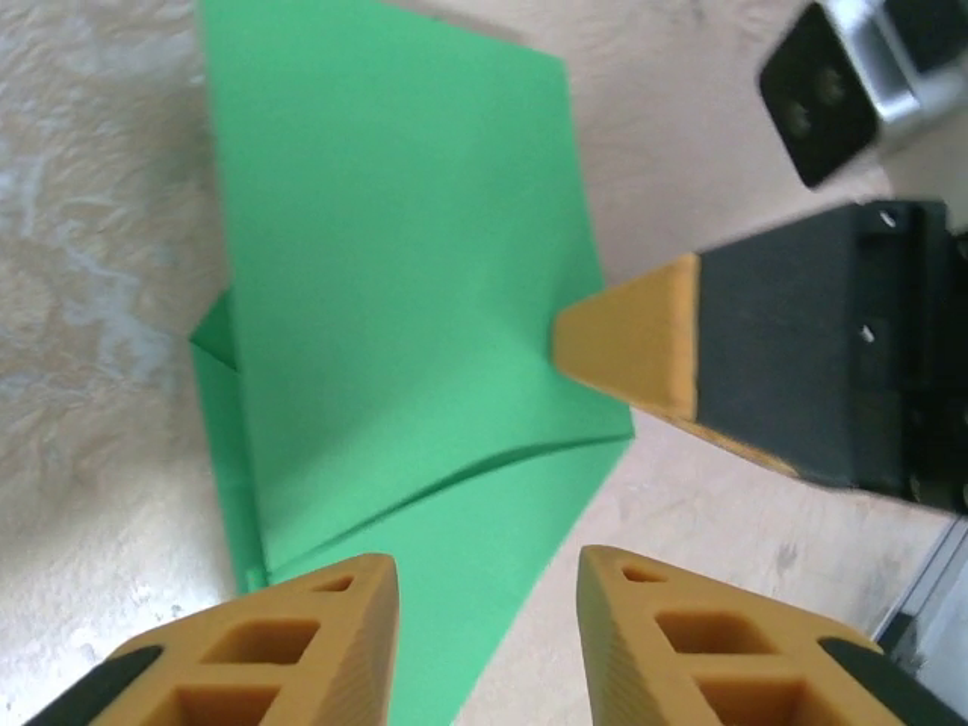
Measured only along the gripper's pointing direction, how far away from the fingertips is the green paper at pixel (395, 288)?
0.055 meters
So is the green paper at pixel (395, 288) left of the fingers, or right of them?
Left
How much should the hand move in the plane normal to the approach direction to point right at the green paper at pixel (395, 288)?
0.019 meters to the left, 0.029 meters up
